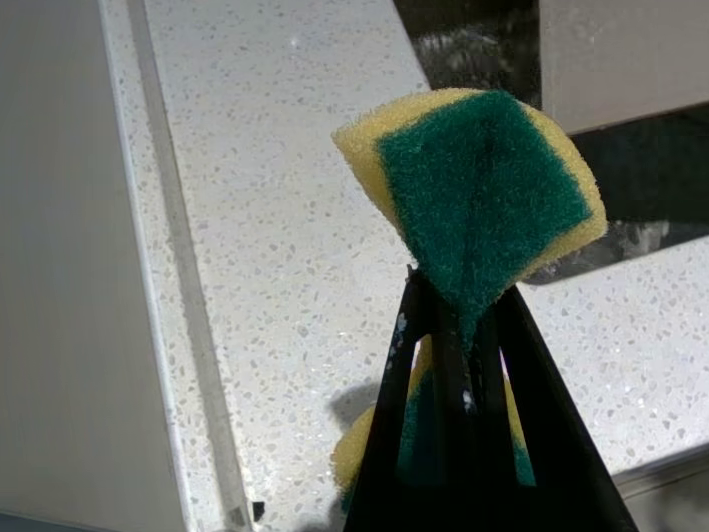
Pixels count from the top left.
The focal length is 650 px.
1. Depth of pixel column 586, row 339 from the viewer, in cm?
27.9 centimetres.
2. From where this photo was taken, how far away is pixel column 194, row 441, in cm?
25.1 centimetres.
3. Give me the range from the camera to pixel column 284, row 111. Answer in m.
0.357 metres.
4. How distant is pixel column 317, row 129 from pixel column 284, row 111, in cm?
2.2 centimetres.
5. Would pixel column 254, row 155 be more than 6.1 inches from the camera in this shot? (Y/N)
Y.
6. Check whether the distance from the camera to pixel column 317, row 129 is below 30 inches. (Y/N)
Y.
